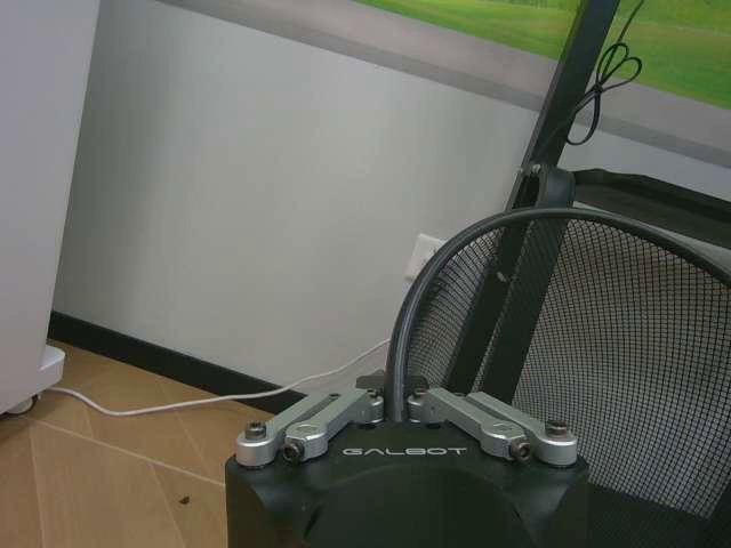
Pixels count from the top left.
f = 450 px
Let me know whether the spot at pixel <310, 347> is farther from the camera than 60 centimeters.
yes
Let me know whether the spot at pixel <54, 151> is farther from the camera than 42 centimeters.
yes
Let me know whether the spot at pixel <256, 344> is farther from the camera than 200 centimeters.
no
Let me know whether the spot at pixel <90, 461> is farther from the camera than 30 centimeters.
yes
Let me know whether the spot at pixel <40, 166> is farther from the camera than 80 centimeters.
no
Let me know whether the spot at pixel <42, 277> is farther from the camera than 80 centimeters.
no
